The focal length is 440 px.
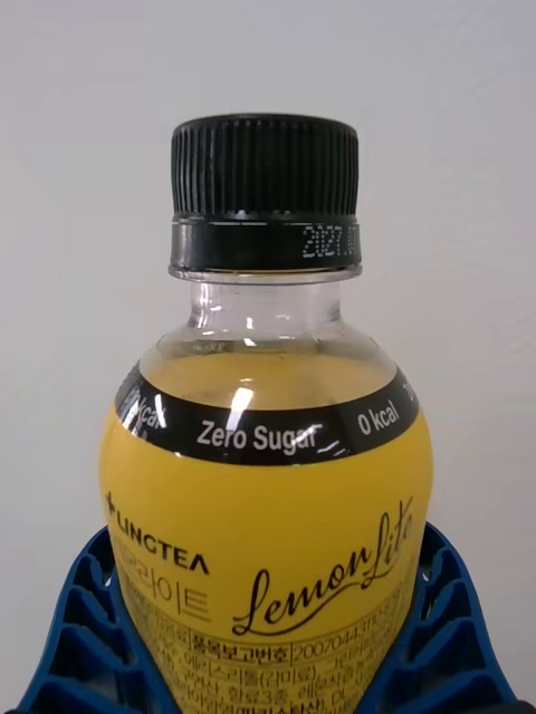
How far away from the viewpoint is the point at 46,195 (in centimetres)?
22.6

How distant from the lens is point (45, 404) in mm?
266

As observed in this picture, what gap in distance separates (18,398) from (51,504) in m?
0.074

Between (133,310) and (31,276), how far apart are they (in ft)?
0.245

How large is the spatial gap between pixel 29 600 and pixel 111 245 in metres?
0.288

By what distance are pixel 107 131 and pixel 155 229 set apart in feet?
0.167

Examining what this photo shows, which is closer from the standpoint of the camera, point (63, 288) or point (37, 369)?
point (63, 288)

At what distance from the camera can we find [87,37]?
0.194 metres

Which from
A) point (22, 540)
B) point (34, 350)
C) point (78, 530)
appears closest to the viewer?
point (34, 350)

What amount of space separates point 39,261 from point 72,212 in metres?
0.038

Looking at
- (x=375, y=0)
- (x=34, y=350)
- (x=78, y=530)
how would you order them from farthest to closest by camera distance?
(x=78, y=530) → (x=34, y=350) → (x=375, y=0)

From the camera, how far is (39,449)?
0.278 m

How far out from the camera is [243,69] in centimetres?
17.2

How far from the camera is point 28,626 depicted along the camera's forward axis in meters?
0.342

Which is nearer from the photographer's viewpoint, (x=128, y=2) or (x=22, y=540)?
(x=128, y=2)

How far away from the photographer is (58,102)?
0.210m

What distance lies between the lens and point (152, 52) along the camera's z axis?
18.2cm

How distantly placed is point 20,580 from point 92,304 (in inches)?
9.51

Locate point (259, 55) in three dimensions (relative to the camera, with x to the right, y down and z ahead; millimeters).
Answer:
(-3, -118, 169)

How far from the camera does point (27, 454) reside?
286mm

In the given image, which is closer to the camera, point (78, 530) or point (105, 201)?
point (105, 201)

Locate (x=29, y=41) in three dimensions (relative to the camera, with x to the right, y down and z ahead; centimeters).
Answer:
(-11.4, -15.2, 20.9)

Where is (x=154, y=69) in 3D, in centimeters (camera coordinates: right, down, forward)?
(-4.7, -12.2, 18.3)
